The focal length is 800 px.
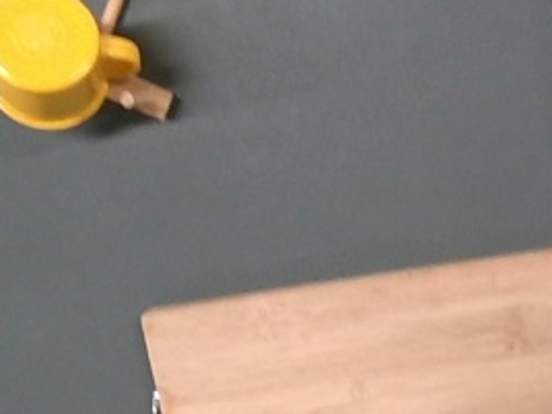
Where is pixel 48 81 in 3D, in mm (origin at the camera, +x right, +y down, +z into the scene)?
(-131, -73, 505)

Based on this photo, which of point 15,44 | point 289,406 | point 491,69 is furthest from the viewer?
point 289,406

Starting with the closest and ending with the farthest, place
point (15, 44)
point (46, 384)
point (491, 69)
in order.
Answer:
point (15, 44)
point (491, 69)
point (46, 384)

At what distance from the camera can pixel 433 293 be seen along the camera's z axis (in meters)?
0.564

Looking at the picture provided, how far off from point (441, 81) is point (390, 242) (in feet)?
0.398

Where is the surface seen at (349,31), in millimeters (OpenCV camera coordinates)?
(53, -123, 570)

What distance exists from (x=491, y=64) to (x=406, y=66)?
60 millimetres

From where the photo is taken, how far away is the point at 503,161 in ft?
1.829

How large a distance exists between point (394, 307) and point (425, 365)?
49 millimetres

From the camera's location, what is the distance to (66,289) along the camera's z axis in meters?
0.635

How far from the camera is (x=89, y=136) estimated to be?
61.7cm

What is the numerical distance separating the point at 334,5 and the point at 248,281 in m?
0.210

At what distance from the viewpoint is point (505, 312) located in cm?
55.3

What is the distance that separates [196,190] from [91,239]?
0.089 meters

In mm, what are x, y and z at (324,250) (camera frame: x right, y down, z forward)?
(37, 32, 592)

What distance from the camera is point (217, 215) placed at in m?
0.605

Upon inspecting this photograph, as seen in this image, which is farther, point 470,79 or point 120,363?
point 120,363

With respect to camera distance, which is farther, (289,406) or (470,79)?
(289,406)

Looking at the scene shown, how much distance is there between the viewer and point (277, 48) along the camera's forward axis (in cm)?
58.2

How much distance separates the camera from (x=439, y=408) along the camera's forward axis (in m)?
0.574

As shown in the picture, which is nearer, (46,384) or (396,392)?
(396,392)

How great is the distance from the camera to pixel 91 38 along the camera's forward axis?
0.510m

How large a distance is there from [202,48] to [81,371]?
0.263 meters
